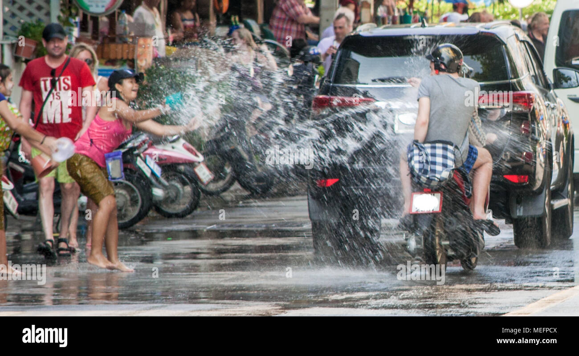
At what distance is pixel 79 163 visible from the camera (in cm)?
943

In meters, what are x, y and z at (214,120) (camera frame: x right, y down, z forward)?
(-0.93, -0.71, 14.69)

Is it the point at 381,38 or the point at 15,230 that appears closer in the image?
the point at 381,38

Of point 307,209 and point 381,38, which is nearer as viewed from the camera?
point 381,38

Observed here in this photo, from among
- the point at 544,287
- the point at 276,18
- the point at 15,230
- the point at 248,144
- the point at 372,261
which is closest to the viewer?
the point at 544,287

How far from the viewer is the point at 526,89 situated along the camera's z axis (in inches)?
368

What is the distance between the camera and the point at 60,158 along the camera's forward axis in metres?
8.84

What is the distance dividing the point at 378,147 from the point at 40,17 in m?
9.60

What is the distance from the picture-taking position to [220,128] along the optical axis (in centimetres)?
1452

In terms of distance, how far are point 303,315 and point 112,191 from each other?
290 cm

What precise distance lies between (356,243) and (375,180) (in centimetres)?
87

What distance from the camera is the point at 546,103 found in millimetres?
10016

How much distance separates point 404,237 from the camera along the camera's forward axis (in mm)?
9906

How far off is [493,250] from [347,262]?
4.81ft

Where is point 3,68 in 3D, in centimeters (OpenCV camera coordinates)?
(-271, -104, 1125)

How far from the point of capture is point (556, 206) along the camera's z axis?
34.4 feet

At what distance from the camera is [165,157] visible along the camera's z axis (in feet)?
41.8

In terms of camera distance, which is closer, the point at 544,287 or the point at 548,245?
the point at 544,287

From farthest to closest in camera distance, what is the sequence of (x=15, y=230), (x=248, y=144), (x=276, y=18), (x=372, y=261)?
(x=276, y=18), (x=248, y=144), (x=15, y=230), (x=372, y=261)

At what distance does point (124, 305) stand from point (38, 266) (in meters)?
2.36

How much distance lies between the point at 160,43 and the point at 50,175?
23.5ft

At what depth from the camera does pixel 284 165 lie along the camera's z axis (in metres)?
16.4
